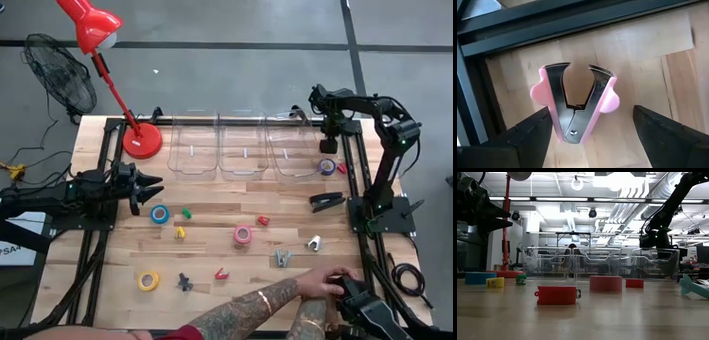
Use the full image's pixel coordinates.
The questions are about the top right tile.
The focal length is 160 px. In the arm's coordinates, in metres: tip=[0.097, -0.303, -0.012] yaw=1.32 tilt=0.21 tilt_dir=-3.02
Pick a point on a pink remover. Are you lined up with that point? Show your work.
Pink remover: pixel (575, 106)
Going straight down, the gripper lands at: (596, 111)
Error right in the image ≈ -0.013 m
Error up in the image ≈ 0.007 m
Image right, in the arm's axes = (cos(yaw), sin(yaw)) = (cos(1.32), sin(1.32)) = (0.248, 0.969)
Image up, in the arm's axes = (-sin(yaw), cos(yaw)) = (-0.969, 0.248)
Move = error right × image right + error up × image up = -0.013 × (0.248, 0.969) + 0.007 × (-0.969, 0.248) = (-0.010, -0.011) m
Goal = tip + move = (0.097, -0.303) + (-0.010, -0.011) = (0.087, -0.314) m
Distance to move = √((-0.010)² + (-0.011)²) = 0.015 m
Lined up (within 0.02 m)? 0.015 < 0.02, so yes
